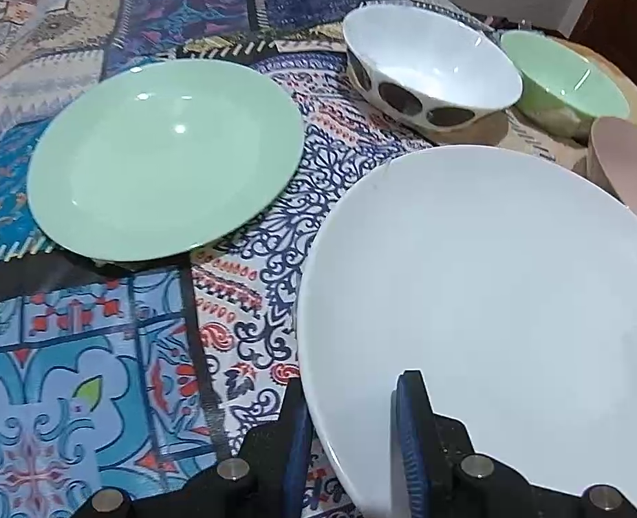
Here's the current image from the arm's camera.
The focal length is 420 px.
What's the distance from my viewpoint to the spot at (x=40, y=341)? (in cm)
18.1 centimetres
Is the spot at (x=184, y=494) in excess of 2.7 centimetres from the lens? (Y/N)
Y
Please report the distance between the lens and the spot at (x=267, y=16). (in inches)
20.2 inches
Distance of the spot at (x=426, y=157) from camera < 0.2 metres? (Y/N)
Y
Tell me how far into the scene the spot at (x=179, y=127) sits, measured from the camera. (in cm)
27.5 centimetres
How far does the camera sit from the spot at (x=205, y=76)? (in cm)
29.1 centimetres
